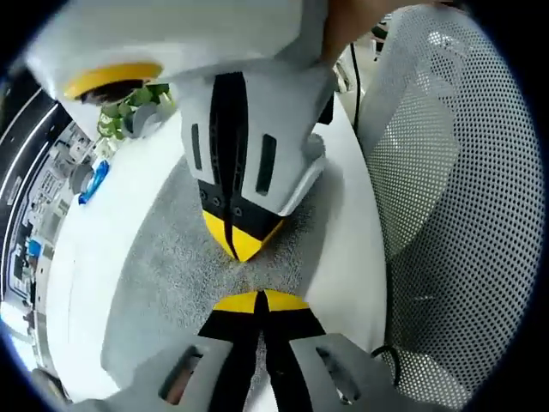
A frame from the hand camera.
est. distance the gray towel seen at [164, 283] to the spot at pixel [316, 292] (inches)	5.4
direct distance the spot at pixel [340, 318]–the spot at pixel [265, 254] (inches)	3.0
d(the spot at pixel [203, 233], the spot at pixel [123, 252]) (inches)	6.0
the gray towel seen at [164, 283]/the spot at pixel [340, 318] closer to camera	spot at pixel [340, 318]
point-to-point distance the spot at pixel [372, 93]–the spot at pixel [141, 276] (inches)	13.2
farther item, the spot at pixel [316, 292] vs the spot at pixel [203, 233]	spot at pixel [203, 233]
